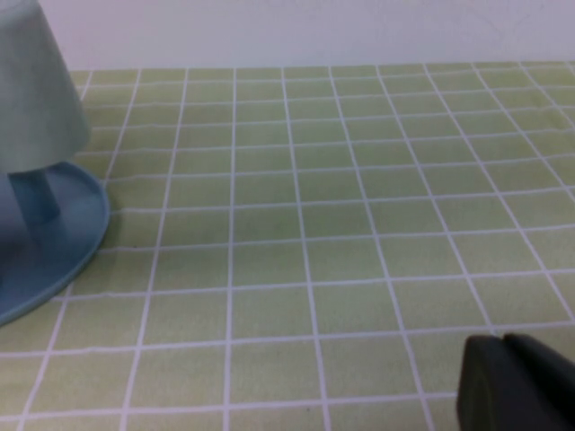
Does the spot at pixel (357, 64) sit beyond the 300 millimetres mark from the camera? yes
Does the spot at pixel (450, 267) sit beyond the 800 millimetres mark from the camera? no
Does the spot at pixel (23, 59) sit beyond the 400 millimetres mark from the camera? no
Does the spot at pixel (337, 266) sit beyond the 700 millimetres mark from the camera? no
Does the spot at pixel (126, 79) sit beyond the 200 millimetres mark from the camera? yes
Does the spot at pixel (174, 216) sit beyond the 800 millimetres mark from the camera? no
